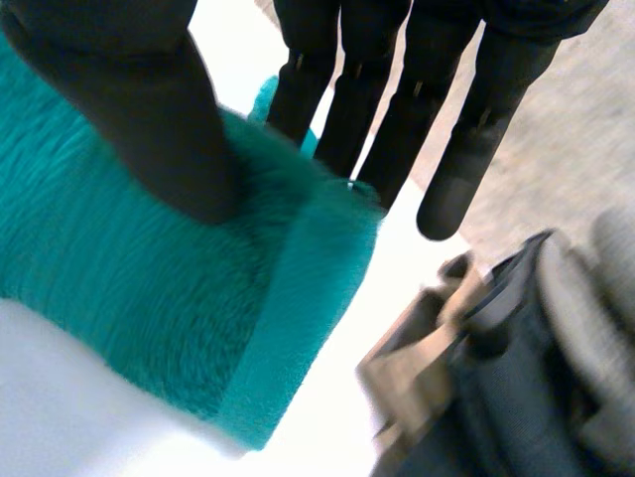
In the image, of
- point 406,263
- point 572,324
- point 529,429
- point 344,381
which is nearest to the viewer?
point 529,429

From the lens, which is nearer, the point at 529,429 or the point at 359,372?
the point at 529,429

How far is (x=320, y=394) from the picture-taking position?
212 mm

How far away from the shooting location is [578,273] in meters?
0.240

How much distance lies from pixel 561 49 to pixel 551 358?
1.517 ft

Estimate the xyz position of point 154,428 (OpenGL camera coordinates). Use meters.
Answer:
(-0.060, -0.073, -0.146)

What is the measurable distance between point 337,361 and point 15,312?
0.164 m

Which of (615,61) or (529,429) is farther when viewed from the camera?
(615,61)

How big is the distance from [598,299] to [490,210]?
37.1 centimetres

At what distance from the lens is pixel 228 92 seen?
353 millimetres

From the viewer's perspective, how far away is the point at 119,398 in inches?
5.68

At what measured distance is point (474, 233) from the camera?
0.594m

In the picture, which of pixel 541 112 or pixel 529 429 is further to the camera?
pixel 541 112

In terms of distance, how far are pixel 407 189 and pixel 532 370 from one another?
0.421 m

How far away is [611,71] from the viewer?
46.8 centimetres

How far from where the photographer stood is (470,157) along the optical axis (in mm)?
121

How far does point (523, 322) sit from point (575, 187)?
1.441 feet

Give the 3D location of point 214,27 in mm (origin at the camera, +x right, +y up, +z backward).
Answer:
(-108, 227, -424)

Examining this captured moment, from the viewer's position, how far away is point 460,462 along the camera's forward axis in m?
0.179

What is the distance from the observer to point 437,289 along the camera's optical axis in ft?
1.102

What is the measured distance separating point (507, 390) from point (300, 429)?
9.6 centimetres

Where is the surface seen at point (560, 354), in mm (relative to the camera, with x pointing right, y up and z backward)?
(115, -55, -181)

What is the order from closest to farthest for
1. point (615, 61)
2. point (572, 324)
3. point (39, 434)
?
point (39, 434), point (572, 324), point (615, 61)
